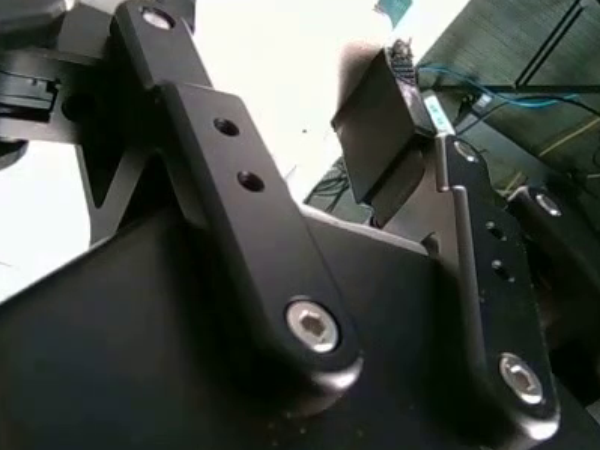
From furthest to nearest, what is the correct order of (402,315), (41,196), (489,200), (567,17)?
(567,17) > (41,196) > (489,200) > (402,315)

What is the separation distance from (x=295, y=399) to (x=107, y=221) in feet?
0.190

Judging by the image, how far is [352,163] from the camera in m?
0.156

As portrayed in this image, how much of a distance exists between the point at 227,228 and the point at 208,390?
0.068 ft

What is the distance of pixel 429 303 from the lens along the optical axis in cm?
9.6

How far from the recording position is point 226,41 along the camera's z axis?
0.485 ft

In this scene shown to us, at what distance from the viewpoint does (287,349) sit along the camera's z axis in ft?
0.218

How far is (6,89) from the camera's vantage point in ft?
0.339

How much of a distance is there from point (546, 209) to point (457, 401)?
2.47 inches

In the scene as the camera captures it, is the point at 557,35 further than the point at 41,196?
Yes

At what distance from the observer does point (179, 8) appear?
0.129 meters

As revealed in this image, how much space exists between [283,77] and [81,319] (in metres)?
0.104

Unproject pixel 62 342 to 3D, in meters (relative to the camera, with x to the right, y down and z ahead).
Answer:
(-0.026, 0.013, 0.064)

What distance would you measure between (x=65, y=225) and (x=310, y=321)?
40.1 cm

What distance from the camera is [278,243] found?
7.9cm

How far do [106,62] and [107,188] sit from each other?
0.023 m

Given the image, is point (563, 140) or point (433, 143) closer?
point (433, 143)

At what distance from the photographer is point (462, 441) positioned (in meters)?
0.078

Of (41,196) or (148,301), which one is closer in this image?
(148,301)

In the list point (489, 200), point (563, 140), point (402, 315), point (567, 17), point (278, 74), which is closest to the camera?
point (402, 315)

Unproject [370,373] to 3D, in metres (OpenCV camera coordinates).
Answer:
(0.009, 0.020, 0.079)

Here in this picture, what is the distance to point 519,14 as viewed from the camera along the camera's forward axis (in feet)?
3.827

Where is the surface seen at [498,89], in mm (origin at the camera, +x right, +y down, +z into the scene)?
(399, -272, 1234)
